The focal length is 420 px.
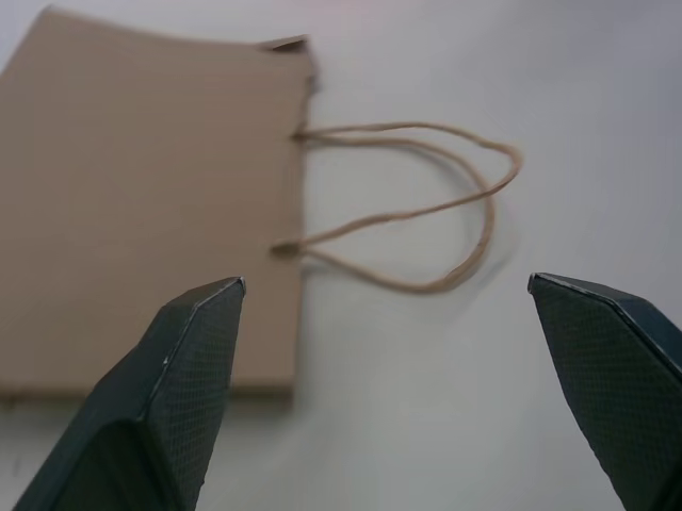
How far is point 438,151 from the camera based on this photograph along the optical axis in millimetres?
224

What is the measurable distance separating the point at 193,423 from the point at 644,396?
72mm

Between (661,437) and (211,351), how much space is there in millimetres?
74

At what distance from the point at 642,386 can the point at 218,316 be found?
0.244ft

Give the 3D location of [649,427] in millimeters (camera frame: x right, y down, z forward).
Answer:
(48, 27, 64)

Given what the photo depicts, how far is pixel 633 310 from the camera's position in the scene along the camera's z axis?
0.071 m

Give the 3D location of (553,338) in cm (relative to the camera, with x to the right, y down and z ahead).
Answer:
(4.7, 1.8, 9.3)

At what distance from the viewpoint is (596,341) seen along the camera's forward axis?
77 millimetres

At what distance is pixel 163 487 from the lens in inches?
2.39

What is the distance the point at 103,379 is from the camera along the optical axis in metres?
0.060

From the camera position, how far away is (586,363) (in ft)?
0.261

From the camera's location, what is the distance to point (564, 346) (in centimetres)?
8.8

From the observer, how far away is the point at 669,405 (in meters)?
0.060

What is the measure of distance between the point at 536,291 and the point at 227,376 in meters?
0.073

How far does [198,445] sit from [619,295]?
7.9 cm

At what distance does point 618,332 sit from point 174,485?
7.6 cm

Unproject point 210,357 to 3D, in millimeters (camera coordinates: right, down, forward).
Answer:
(-24, 18, 75)

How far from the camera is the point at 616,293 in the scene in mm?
78
